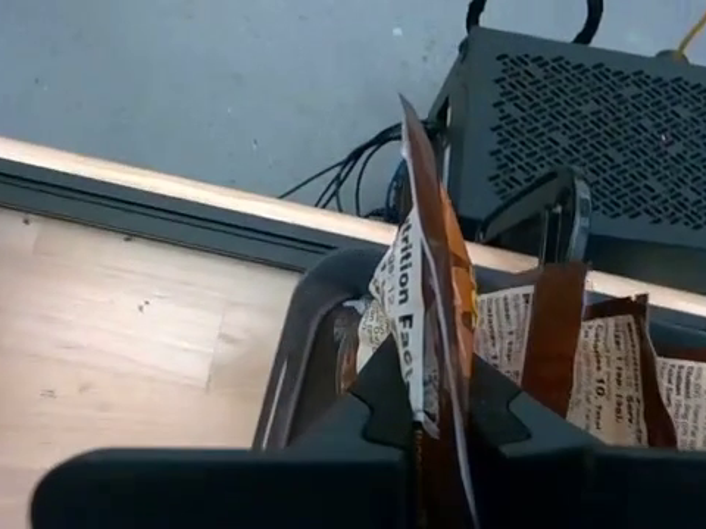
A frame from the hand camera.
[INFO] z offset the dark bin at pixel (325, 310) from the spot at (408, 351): 7 cm
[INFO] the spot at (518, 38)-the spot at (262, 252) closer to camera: the spot at (262, 252)
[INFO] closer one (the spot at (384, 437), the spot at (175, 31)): the spot at (384, 437)
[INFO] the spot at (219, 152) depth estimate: 108 cm
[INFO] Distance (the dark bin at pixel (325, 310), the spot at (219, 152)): 101 cm
